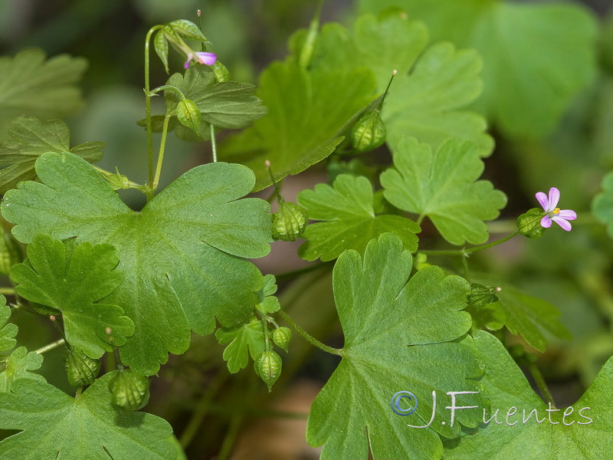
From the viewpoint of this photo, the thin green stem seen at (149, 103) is fifteen centimetres away.
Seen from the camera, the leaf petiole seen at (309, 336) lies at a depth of fifteen centimetres.
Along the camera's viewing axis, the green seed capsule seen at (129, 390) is fourteen centimetres out.
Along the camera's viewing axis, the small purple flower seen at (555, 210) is fifteen centimetres out.
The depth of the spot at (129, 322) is fourteen centimetres.
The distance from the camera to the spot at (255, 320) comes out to fifteen centimetres.
